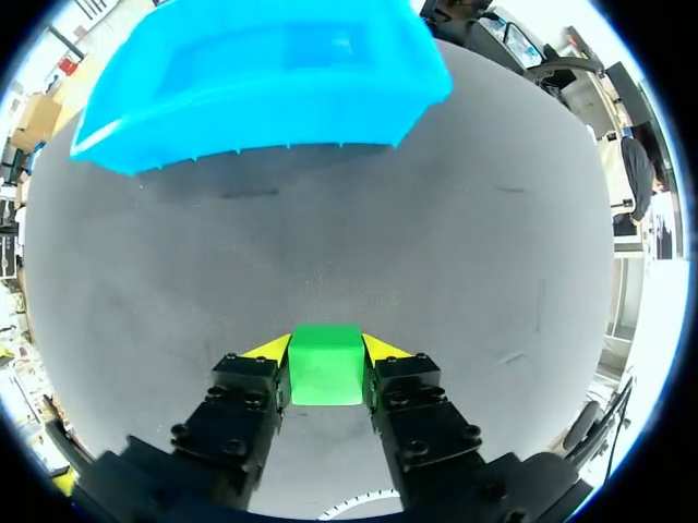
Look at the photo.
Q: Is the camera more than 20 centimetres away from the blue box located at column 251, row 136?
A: nope
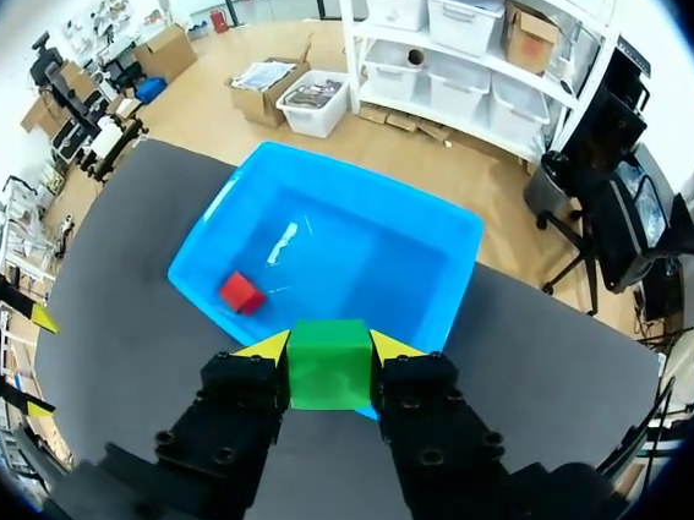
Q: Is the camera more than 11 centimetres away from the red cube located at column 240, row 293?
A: yep
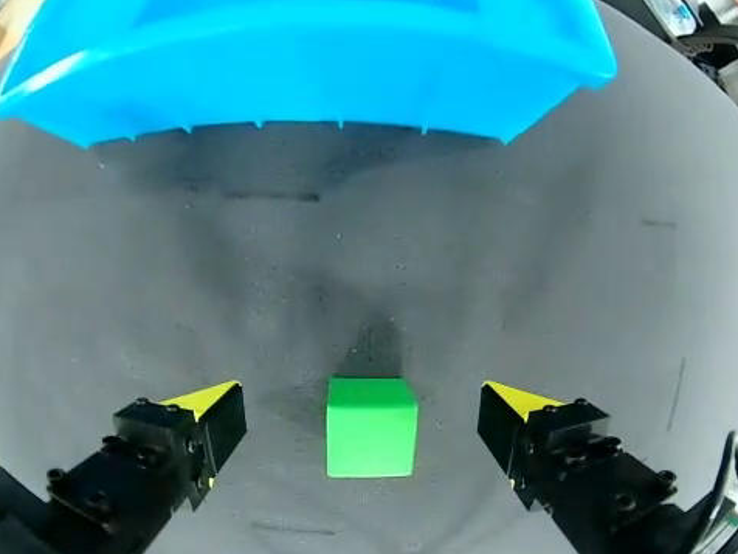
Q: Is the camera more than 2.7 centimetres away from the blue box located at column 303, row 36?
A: yep
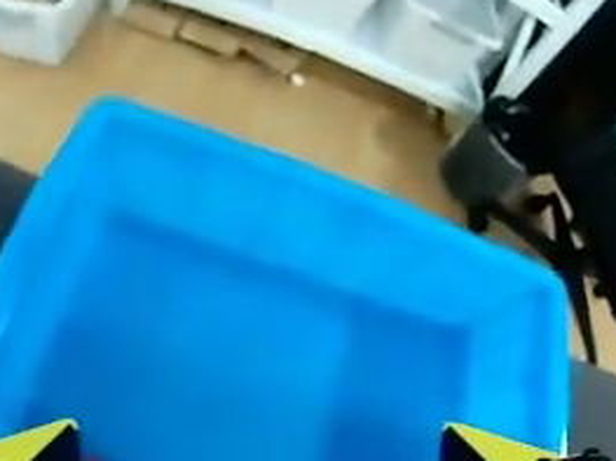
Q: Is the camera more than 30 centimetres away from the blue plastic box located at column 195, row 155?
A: nope
